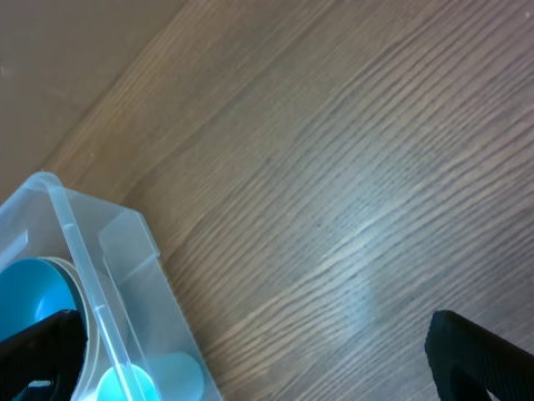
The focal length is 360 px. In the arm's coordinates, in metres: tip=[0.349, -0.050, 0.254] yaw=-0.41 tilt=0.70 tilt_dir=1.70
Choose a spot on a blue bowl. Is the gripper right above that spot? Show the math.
Blue bowl: at (32, 291)
Spot straight below the gripper: (365, 278)
Error right in the image ~ -0.381 m
Error up in the image ~ -0.023 m
Image right, in the arm's axes = (cos(yaw), sin(yaw)) = (cos(-0.41), sin(-0.41)) = (0.917, -0.399)
Image up, in the arm's axes = (-sin(yaw), cos(yaw)) = (0.399, 0.917)
Move = error right * image right + error up * image up = -0.381 * (0.917, -0.399) + (-0.023) * (0.399, 0.917) = (-0.359, 0.131) m
Target = tip + move = (0.349, -0.050) + (-0.359, 0.131) = (-0.010, 0.081) m
Distance to move = sqrt((-0.359)**2 + 0.131**2) = 0.382 m
Lined up (within 0.02 m)? 0.382 >= 0.02, so no
